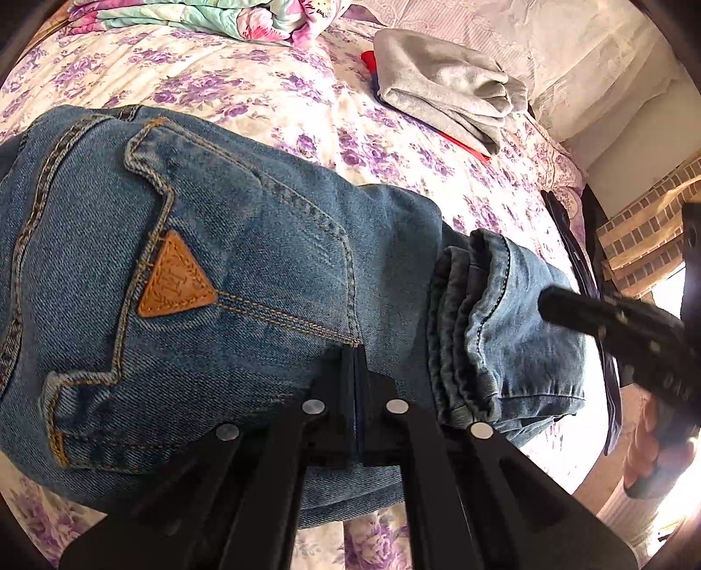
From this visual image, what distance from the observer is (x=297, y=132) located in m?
0.16

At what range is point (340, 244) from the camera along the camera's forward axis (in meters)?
0.12

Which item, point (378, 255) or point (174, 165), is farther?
point (378, 255)

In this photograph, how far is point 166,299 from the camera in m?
0.06

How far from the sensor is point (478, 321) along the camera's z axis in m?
0.13

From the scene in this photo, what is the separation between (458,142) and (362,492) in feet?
1.40

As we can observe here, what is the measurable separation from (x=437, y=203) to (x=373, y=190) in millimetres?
109

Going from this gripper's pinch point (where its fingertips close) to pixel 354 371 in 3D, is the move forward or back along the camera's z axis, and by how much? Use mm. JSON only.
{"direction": "back", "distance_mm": 31}

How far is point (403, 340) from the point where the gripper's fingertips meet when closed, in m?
0.03

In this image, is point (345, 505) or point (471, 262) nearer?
point (345, 505)

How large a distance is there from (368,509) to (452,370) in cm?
8.4

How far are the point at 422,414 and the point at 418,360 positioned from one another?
6.6 cm

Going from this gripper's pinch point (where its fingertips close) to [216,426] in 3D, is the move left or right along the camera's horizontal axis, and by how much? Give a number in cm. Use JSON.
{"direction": "left", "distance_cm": 3.9}

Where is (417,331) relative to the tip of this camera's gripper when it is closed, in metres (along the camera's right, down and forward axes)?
(0.037, -0.011, 0.011)

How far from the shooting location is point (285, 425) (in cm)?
6.8

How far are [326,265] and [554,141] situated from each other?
0.98m

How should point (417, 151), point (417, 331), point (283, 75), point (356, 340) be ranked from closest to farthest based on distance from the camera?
1. point (356, 340)
2. point (417, 331)
3. point (283, 75)
4. point (417, 151)

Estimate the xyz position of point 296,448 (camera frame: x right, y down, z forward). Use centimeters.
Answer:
(-1.4, 4.2, 6.0)

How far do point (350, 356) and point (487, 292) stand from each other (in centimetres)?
8.4

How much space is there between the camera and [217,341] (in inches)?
2.83

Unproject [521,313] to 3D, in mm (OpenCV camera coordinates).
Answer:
(112, 16, 148)

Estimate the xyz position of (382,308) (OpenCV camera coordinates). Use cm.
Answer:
(1.7, 1.0, 13.1)

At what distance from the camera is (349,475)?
0.09 meters

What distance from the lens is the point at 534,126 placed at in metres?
0.56

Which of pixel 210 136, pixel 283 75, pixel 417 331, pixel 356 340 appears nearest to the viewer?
pixel 210 136

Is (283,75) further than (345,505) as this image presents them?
Yes

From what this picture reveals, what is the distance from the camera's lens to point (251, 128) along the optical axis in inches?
5.43
